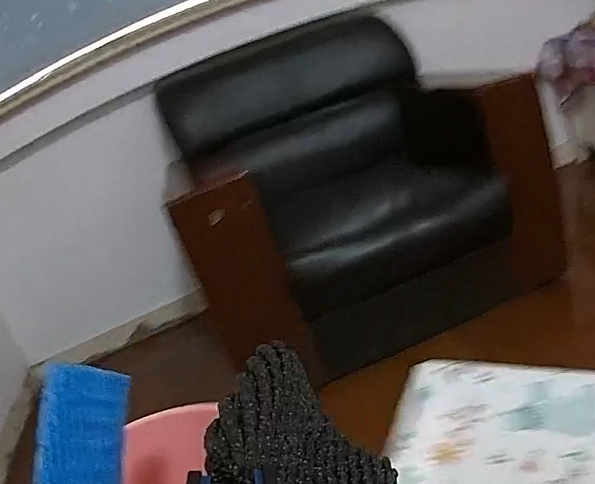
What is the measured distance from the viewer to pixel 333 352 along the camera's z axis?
46.61 inches

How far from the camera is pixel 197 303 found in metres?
1.88

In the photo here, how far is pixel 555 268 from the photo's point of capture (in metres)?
1.26

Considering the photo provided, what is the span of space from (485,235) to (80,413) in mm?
1098

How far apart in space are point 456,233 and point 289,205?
0.46 metres

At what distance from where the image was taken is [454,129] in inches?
49.74

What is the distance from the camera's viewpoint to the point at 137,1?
1.55m

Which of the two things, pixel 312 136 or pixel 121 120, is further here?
pixel 121 120

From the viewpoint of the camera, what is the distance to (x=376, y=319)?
1.18 meters

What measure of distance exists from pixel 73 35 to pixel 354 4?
91.8 cm

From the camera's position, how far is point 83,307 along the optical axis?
179.8 cm

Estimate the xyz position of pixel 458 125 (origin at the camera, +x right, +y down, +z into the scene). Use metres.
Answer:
(0.392, -0.292, 1.235)

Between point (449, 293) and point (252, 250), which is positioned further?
point (449, 293)

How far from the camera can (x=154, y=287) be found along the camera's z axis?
1842 millimetres

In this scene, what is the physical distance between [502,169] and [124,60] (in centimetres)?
115.8

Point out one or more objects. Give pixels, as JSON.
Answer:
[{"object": "black foam net", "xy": [295, 469]}]

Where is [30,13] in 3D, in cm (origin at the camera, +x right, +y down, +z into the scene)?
(-82.6, -79.6, 146.9)

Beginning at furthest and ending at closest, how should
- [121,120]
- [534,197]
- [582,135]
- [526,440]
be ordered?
[582,135] → [121,120] → [534,197] → [526,440]
